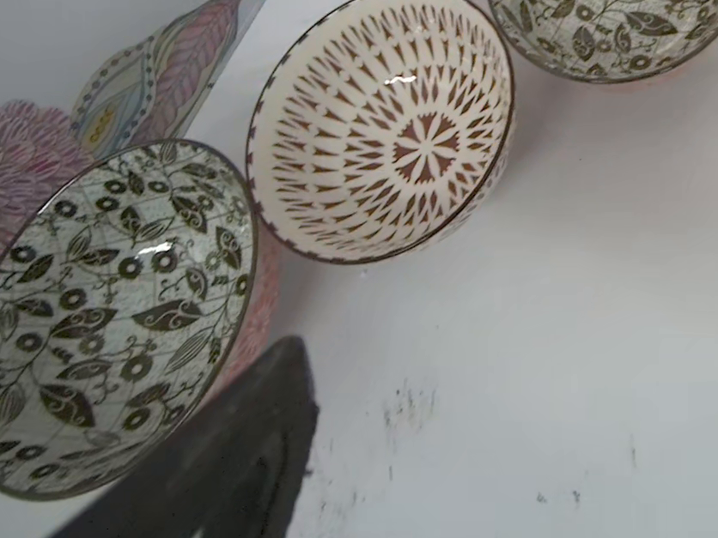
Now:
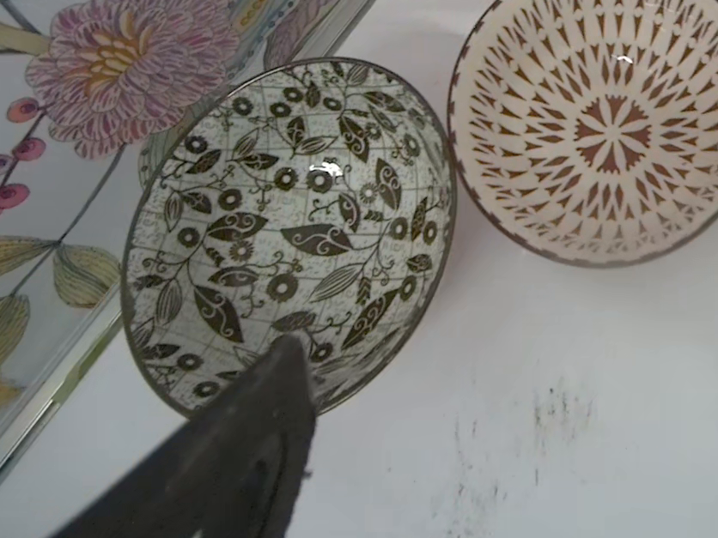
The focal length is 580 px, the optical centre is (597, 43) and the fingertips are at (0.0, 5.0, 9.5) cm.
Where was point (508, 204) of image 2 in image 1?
[313, 230]
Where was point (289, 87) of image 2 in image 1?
[109, 180]
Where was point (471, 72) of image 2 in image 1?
[270, 124]
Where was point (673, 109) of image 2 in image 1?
[474, 111]
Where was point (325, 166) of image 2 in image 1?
[165, 247]
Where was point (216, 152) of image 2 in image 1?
[47, 257]
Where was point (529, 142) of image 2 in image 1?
[348, 175]
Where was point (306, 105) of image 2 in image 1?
[133, 194]
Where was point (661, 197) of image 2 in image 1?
[466, 190]
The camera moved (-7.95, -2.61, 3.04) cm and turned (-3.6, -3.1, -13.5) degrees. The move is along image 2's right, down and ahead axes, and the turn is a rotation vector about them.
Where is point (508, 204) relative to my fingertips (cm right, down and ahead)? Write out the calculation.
Same point in image 1: (313, 230)
Lens distortion: small
Corrected for the turn = (313, 230) rotated by (3.6, 3.1, 13.5) degrees = (325, 122)
Parallax in x = 325 − 508 = -183 px
Pixels from centre = 325 − 597 = -272 px
Depth = (focal length × move right − pixels from centre × move ahead) / parallax = (580 × (-7.95) − (-272) × 3.04) / (-183) = (-4611 − (-826.88)) / (-183) = -3784.12 / (-183) = 20.7 cm
Right of the camera ≈ -3.2 cm
Down from the camera ≈ 5.4 cm
From the fingertips = (right, down, depth) − fingertips = (-3.2, 5.4, 20.7) − (0.0, 5.0, 9.5) = (-3.2, 0.4, 11.2) cm
Between the fingers? no
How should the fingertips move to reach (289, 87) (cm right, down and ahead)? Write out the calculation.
Same point in image 1: (109, 180)
Lens distortion: small
Corrected for the turn = (109, 180) rotated by (3.6, 3.1, 13.5) degrees = (150, 30)
Parallax in x = 150 − 289 = -139 px
Pixels from centre = 150 − 597 = -447 px
Depth = (focal length × move right − pixels from centre × move ahead) / parallax = (580 × (-7.95) − (-447) × 3.04) / (-139) = (-4611 − (-1358.88)) / (-139) = -3252.12 / (-139) = 23.4 cm
Right of the camera ≈ -12.4 cm
Down from the camera ≈ 1.6 cm
From the fingertips = (right, down, depth) − fingertips = (-12.4, 1.6, 23.4) − (0.0, 5.0, 9.5) = (-12.4, -3.4, 13.9) cm
Between the fingers? no
